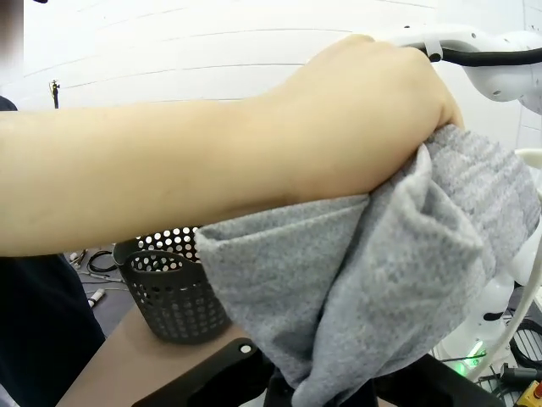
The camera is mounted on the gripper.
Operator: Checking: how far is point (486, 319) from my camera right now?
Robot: I'd estimate 56.0 cm.
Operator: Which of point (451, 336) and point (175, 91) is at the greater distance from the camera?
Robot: Farther: point (175, 91)
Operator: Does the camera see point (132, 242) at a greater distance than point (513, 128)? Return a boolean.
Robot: False
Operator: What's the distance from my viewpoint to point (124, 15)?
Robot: I'd estimate 155.5 cm.
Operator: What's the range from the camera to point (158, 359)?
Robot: About 50.9 cm.
